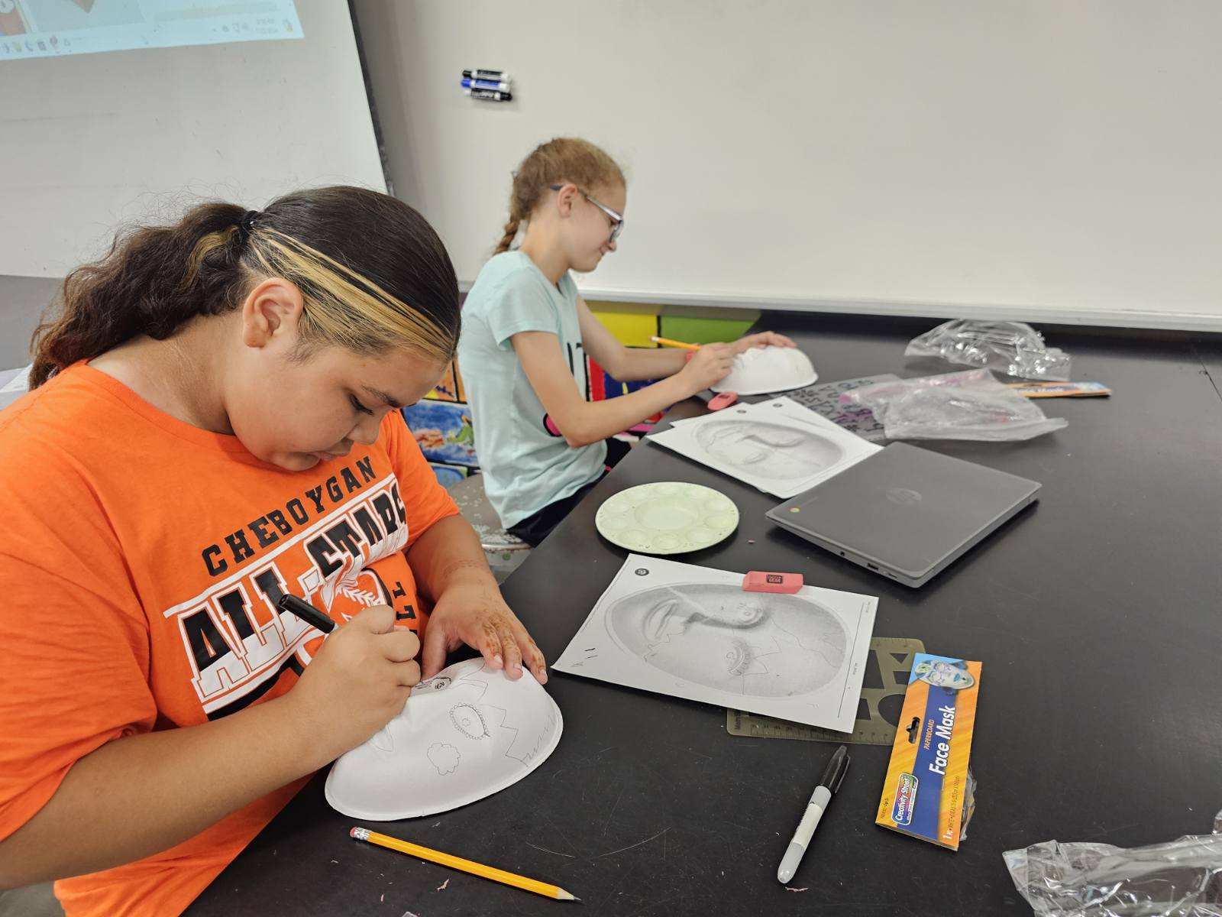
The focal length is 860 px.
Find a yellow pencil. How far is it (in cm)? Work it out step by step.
Pixel: (463, 865)
Opposite edges: (351, 831), (580, 899)
Size in the image = sqrt((580 - 351)**2 + (899 - 831)**2) = 239 px
Physical size ~ 17.6 cm
Distance = focal length * physical size / size in the image = 860 * 17.6 / 239 = 63.3 cm
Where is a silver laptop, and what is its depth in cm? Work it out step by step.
Pixel: (904, 511)
Opposite edges: (770, 519), (1034, 497)
Size in the image = sqrt((1034 - 770)**2 + (519 - 497)**2) = 265 px
Physical size ~ 31.5 cm
Distance = focal length * physical size / size in the image = 860 * 31.5 / 265 = 102.2 cm
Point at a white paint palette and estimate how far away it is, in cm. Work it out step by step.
Pixel: (666, 517)
Opposite edges: (594, 520), (737, 515)
Size in the image = sqrt((737 - 594)**2 + (520 - 515)**2) = 143 px
Physical size ~ 17.6 cm
Distance = focal length * physical size / size in the image = 860 * 17.6 / 143 = 105.8 cm
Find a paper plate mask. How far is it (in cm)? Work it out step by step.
Pixel: (449, 745)
Opposite edges: (329, 801), (549, 698)
Size in the image = sqrt((549 - 329)**2 + (801 - 698)**2) = 243 px
Physical size ~ 19.9 cm
Distance = focal length * physical size / size in the image = 860 * 19.9 / 243 = 70.4 cm
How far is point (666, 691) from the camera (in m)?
0.779
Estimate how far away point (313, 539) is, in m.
0.830
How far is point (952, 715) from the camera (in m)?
0.738
